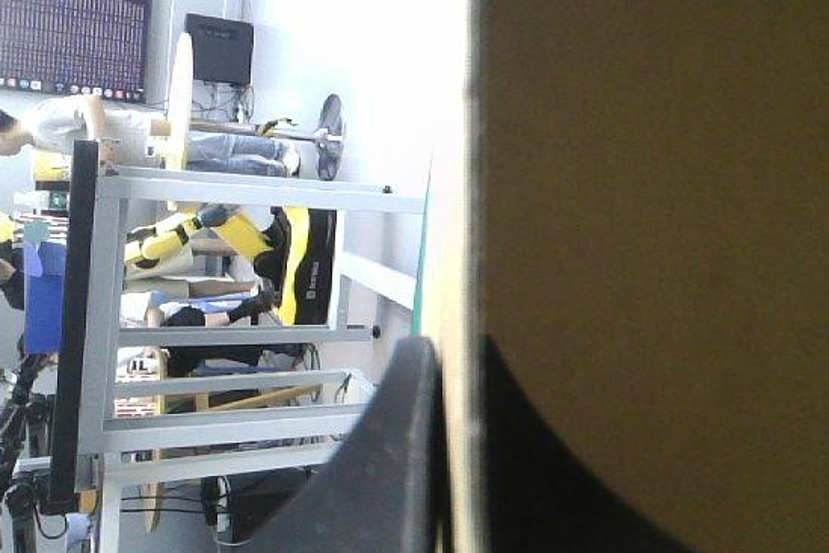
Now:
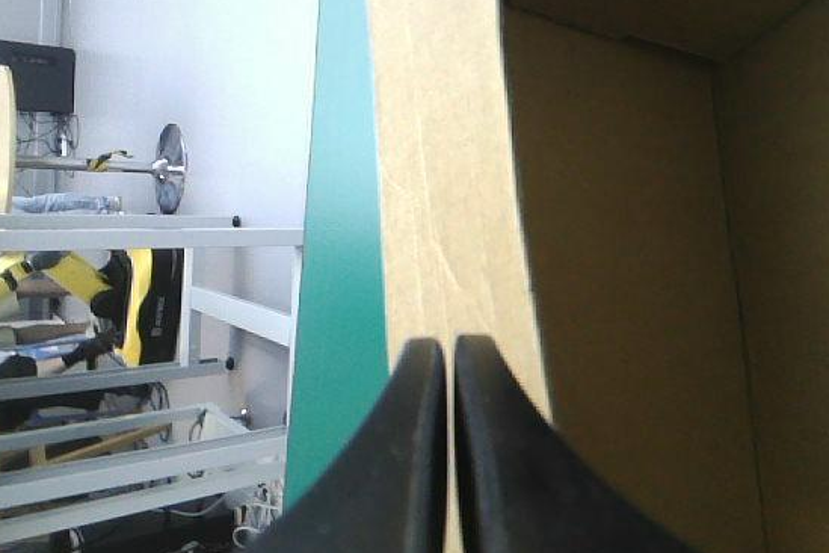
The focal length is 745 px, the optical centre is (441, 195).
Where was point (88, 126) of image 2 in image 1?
[262, 97]
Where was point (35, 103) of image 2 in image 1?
[217, 74]
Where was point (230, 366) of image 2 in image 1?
[376, 334]
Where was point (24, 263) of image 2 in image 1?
[195, 219]
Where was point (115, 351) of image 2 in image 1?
[273, 310]
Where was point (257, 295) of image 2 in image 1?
[403, 266]
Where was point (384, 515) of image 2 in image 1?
on the gripper
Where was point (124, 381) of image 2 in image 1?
[280, 339]
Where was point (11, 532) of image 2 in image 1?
[170, 472]
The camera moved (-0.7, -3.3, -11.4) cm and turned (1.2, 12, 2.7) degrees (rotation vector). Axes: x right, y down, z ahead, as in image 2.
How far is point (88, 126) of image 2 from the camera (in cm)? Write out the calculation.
Match in image 1: (262, 97)
Lens distortion: small
With the camera's turn undone = (262, 97) rotated by (-1.2, -12, -2.7) degrees = (82, 119)
Disparity in y = 119 - 126 = -7 px, too small to triangulate
Estimated depth: about 488.1 cm
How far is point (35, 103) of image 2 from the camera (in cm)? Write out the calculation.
Match in image 1: (217, 74)
Lens distortion: small
With the camera's turn undone = (217, 74) rotated by (-1.2, -12, -2.7) degrees = (28, 95)
Disparity in y = 95 - 103 = -8 px, too small to triangulate
Estimated depth: about 498.3 cm
